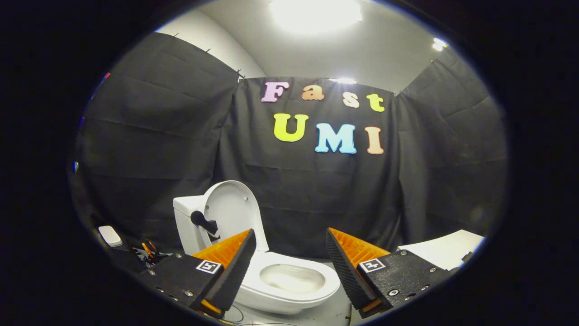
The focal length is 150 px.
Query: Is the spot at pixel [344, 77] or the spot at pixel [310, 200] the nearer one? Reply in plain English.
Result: Between the spot at pixel [310, 200] and the spot at pixel [344, 77], the nearer to the camera turns out to be the spot at pixel [310, 200].
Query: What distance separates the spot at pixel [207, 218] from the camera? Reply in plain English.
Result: Measured from the camera, the spot at pixel [207, 218] is 39.8 centimetres away.
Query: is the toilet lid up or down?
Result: the toilet lid is up.
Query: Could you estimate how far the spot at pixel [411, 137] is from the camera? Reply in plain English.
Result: The spot at pixel [411, 137] lies at roughly 99.1 centimetres from the camera.
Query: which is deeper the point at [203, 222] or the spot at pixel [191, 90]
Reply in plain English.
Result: Given the point at [203, 222] and the spot at pixel [191, 90], the farther one from the lens is the spot at pixel [191, 90].
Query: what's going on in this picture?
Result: a gripper with two orange and black fingers is in front of a white toilet, with black curtains behind it and colourful letters spelling "fast umi".
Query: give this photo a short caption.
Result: gripper facing a white toilet
